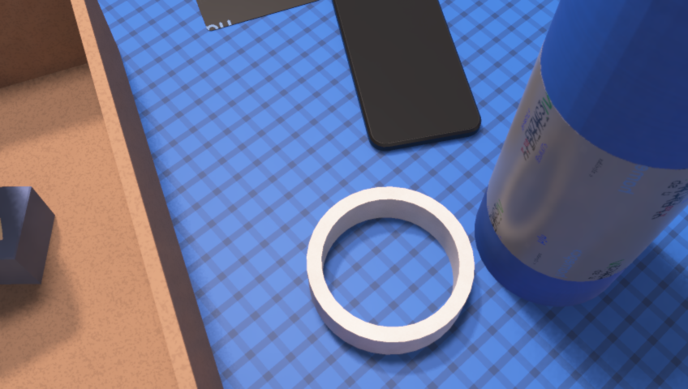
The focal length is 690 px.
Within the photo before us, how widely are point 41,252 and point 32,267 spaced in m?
0.015

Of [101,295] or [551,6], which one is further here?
[551,6]

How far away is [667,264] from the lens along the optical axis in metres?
0.404

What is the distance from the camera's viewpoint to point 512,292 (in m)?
0.394

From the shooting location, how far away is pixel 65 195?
0.420m

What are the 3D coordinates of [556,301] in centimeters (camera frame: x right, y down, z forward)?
(11.9, 6.0, 38.5)

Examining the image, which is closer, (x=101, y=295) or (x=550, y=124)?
(x=550, y=124)

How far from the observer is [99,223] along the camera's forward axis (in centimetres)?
41.2

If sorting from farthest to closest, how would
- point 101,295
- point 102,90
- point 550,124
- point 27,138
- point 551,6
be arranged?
point 551,6
point 27,138
point 101,295
point 102,90
point 550,124

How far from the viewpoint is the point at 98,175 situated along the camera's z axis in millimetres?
427

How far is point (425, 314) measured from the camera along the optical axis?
1.276 feet

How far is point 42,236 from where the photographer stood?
1.296 ft

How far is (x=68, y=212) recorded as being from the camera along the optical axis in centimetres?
41.5

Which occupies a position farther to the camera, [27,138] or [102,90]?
[27,138]

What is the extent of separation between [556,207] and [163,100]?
272 millimetres

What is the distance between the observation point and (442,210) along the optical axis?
393mm

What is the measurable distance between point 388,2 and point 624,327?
266 mm

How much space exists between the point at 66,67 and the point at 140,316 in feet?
0.619

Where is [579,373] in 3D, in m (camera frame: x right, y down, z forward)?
(0.128, 0.097, 0.374)

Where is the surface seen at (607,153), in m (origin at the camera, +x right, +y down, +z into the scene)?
(0.099, -0.015, 0.258)

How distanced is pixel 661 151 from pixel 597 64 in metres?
0.041

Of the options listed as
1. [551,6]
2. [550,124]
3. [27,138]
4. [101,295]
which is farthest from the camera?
[551,6]

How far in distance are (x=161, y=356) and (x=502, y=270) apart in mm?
193
